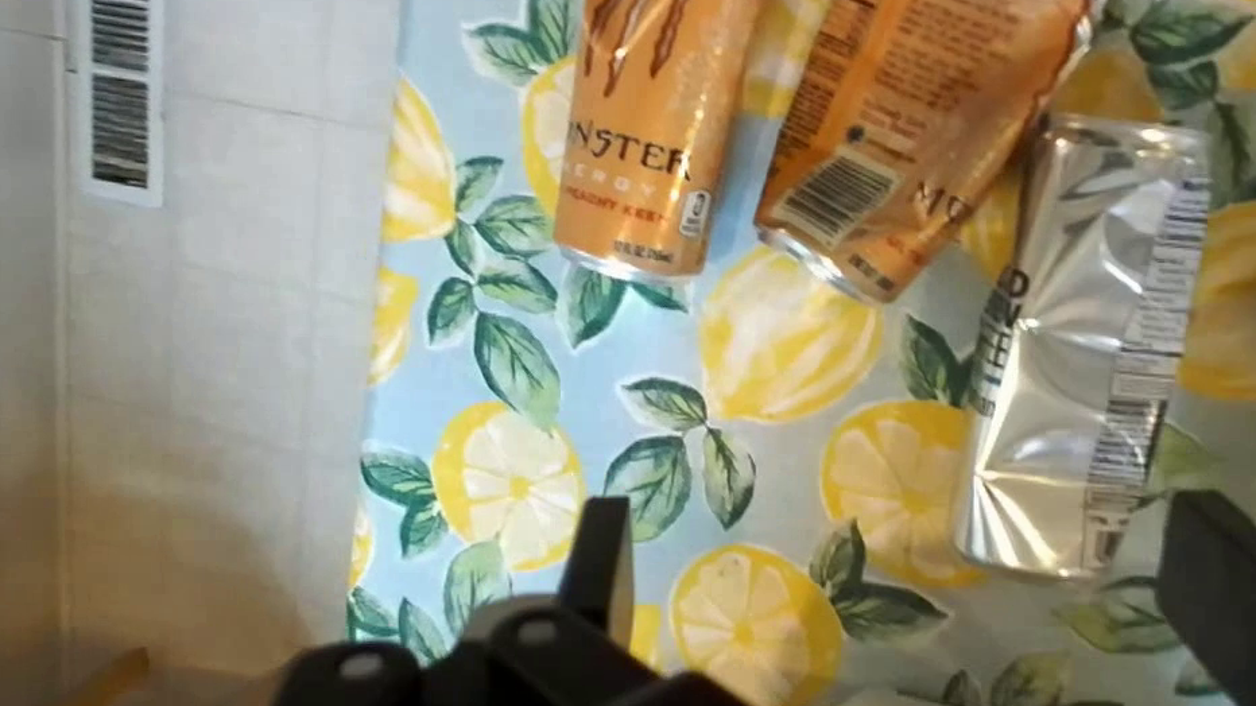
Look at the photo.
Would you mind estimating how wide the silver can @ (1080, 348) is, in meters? about 0.060 m
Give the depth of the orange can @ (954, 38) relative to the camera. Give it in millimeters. about 312 mm
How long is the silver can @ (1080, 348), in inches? about 5.7 in
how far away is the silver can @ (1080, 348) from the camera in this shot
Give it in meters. about 0.306 m
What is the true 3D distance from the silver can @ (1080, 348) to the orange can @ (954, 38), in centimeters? about 10.5 cm
